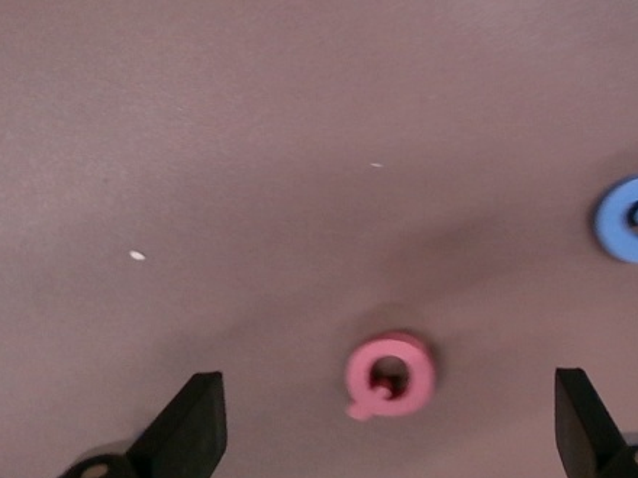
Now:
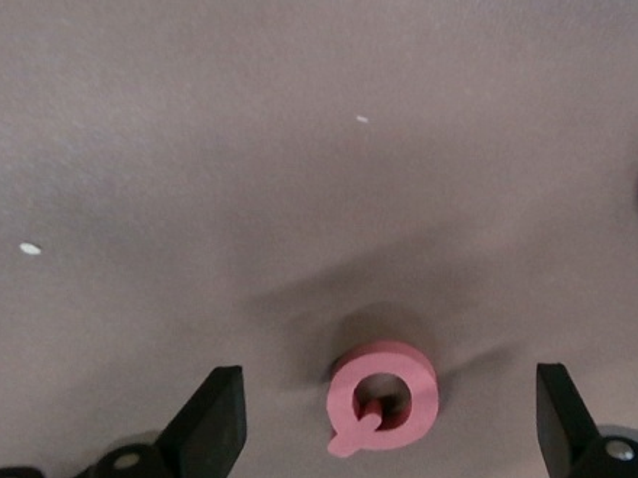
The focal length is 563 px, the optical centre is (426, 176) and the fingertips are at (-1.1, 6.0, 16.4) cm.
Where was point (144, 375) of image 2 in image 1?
[213, 352]
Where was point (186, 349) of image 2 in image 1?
[245, 333]
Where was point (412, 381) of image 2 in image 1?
[414, 364]
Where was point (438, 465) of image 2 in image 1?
[435, 431]
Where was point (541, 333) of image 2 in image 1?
[513, 330]
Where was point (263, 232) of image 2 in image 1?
[302, 247]
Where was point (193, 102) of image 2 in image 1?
[254, 151]
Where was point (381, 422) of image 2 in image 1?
[390, 394]
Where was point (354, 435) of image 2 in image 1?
[368, 403]
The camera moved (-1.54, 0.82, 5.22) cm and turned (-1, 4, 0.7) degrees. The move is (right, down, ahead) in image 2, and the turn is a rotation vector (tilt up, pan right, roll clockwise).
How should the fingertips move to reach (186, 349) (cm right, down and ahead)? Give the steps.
Match in image 1: (245, 333)
Lens distortion: small
With the camera's turn undone = (245, 333) rotated by (1, -4, -0.7) degrees = (203, 329)
Shift in y = 329 - 349 = -20 px
Pixels from centre = 329 - 176 = 153 px
Depth = (focal length * move down - pixels from centre * move ahead) / shift = (563 * 0.82 - 153 * 5.22) / (-20) = (461.66 - 798.66) / (-20) = -337 / (-20) = 16.9 cm
Right of the camera = (x - centre x) * depth / focal length = (186 - 426) * 16.9 / 563 = -7.2 cm
Down from the camera = (y - centre y) * depth / focal length = (349 - 176) * 16.9 / 563 = 5.2 cm
From the fingertips = (right, down, depth) - fingertips = (-7.2, 5.2, 16.9) - (-1.1, 6.0, 16.4) = (-6.1, -0.8, 0.5) cm
Would closing now pinch that exact spot? no
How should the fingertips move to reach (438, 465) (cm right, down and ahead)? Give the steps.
Match in image 1: (435, 431)
Lens distortion: small
With the camera's turn undone = (435, 431) rotated by (1, -4, -0.7) degrees = (399, 420)
Shift in y = 420 - 465 = -45 px
Pixels from centre = 420 - 176 = 244 px
Depth = (focal length * move down - pixels from centre * move ahead) / shift = (563 * 0.82 - 244 * 5.22) / (-45) = (461.66 - 1273.68) / (-45) = -812.02 / (-45) = 18.0 cm
Right of the camera ~ 0.4 cm
Down from the camera ~ 9.4 cm
From the fingertips = (right, down, depth) - fingertips = (0.4, 9.4, 18.0) - (-1.1, 6.0, 16.4) = (1.5, 3.4, 1.6) cm
Would closing now pinch that exact spot? no
